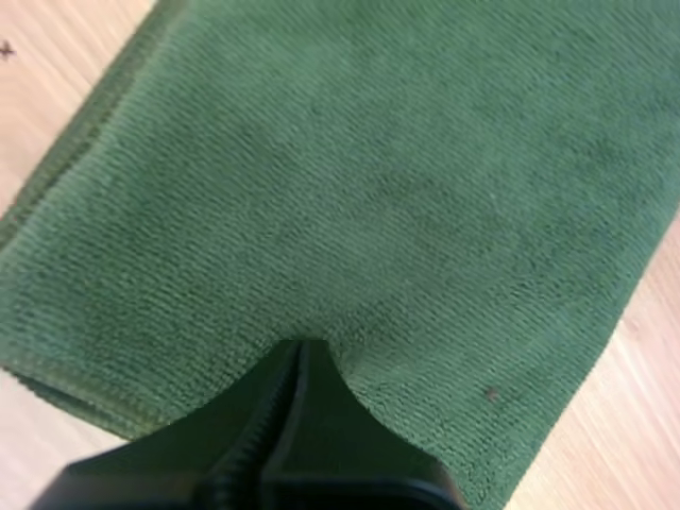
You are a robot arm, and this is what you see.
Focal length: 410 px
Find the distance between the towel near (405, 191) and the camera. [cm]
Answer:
13.1 cm
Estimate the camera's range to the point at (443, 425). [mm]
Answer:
127 mm
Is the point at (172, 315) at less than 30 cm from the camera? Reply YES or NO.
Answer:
YES
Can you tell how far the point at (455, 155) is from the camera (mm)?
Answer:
134 mm
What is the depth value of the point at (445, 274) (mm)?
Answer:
132 mm
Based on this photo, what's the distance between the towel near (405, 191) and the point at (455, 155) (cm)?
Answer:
2.1 cm
